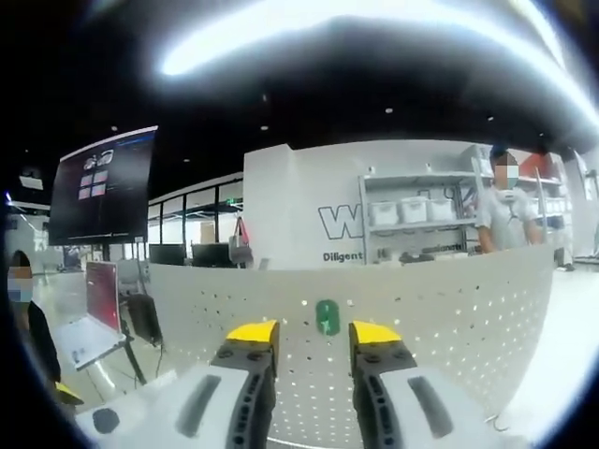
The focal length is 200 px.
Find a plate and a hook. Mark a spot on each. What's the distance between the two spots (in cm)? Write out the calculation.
Plate: pixel (449, 309), depth ≈ 17.2 cm
Hook: pixel (327, 316), depth ≈ 20.4 cm
Offset in the image plane ≈ 14.0 cm
Depth offset = 20.4 - 17.2 = 3.2 cm
Total distance = √(offset in the image plane² + depth offset²) = √(14.0² + 3.2²) = 14.4 cm
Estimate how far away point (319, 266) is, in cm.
273.7
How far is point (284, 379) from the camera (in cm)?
21.3
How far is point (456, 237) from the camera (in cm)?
226.3
